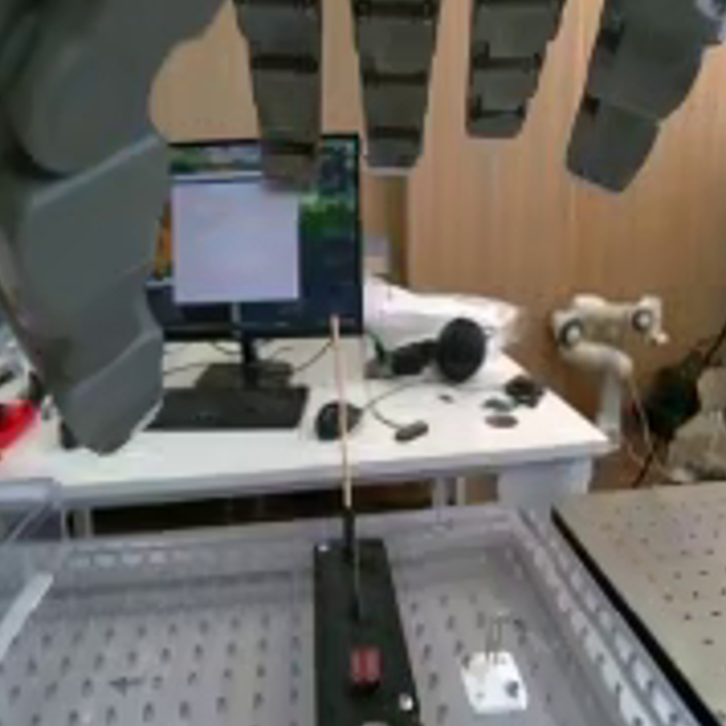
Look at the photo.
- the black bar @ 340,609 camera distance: 45.6 centimetres.
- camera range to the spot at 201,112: 259.8 centimetres.
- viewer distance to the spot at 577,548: 55.6 centimetres.
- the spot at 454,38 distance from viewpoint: 257.2 centimetres.
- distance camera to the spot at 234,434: 101.4 centimetres.
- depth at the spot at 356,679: 38.4 centimetres.
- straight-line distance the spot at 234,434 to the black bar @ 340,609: 60.0 centimetres.
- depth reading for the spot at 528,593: 48.4 centimetres.
